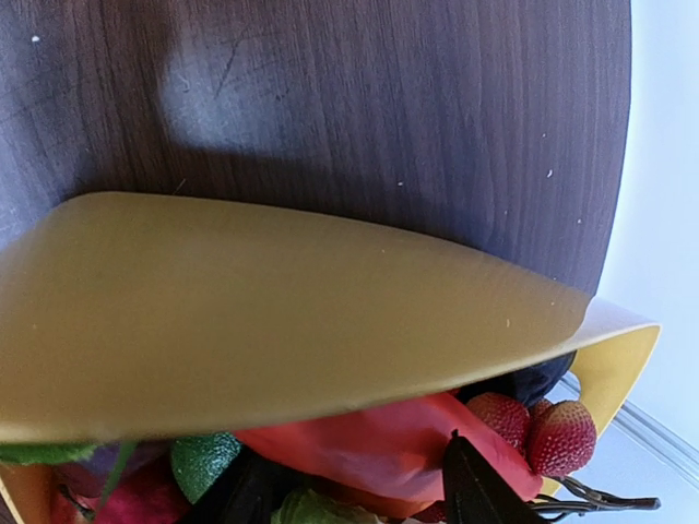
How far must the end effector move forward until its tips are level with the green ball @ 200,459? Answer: 8 mm
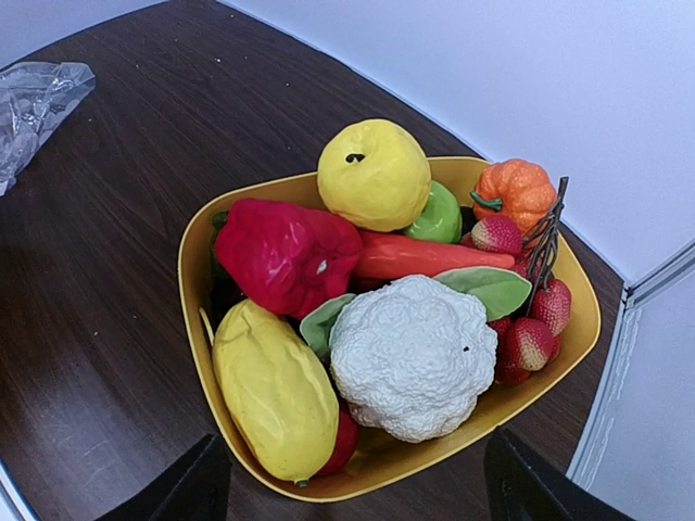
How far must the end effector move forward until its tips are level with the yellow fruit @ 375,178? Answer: 153 mm
